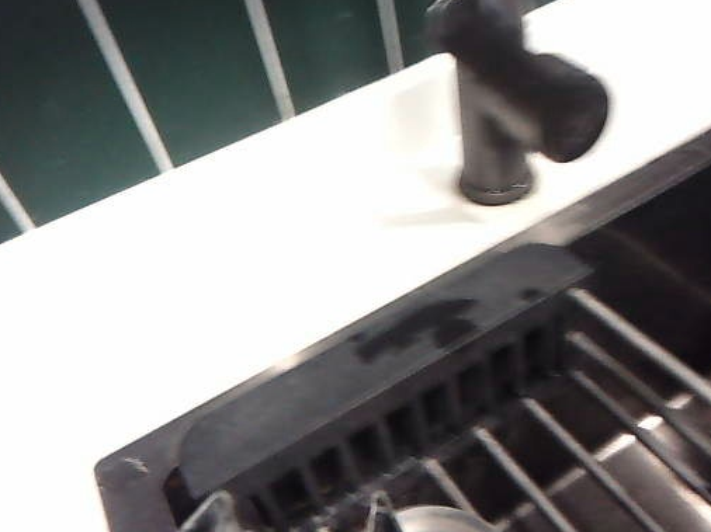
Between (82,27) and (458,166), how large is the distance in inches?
8.92

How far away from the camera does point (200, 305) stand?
14.10 inches

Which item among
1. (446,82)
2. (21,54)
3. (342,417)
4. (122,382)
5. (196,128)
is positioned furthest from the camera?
(446,82)

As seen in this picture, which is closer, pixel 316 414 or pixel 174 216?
pixel 316 414

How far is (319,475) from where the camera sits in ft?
0.972

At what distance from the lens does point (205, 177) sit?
362mm

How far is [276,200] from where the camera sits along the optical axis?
38.9 centimetres

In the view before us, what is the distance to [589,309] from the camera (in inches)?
12.05

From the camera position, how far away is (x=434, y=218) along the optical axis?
37.6 centimetres

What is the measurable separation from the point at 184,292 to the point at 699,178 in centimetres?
29.9

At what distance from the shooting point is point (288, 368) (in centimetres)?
30.6

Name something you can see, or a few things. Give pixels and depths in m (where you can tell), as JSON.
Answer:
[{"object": "faucet", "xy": [496, 82], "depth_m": 0.281}, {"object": "wire rack", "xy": [630, 404]}]

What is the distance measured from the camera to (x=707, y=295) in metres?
0.427

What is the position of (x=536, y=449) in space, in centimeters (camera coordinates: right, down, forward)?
(10.4, 10.6, 36.6)

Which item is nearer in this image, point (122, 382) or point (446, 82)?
point (122, 382)

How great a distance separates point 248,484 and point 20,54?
221 millimetres

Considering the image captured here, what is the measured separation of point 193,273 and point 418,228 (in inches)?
5.35

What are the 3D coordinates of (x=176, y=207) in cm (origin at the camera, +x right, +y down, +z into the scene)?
(-10.0, -3.3, 35.9)
